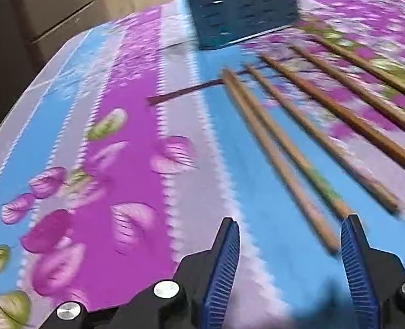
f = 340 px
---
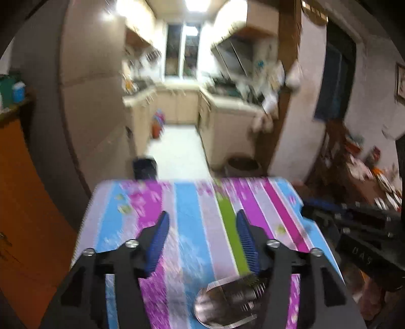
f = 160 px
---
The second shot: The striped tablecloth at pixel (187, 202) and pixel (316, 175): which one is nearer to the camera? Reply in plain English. The striped tablecloth at pixel (187, 202) is closer.
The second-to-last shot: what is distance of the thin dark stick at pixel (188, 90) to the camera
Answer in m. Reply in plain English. I'd say 0.330 meters.
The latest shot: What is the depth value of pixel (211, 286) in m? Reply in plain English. 0.181 meters or so.
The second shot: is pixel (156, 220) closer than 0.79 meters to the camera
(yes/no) yes
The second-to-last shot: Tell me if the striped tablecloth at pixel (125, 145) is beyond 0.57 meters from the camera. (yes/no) no
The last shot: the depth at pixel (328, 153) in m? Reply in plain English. The camera is 1.446 meters from pixel (328, 153).
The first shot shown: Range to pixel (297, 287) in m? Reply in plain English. 0.143 meters or so.
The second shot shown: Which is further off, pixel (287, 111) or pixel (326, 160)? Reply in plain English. Pixel (326, 160) sits farther back.
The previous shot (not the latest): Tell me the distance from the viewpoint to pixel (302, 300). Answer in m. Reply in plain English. Somewhere near 0.137 meters.
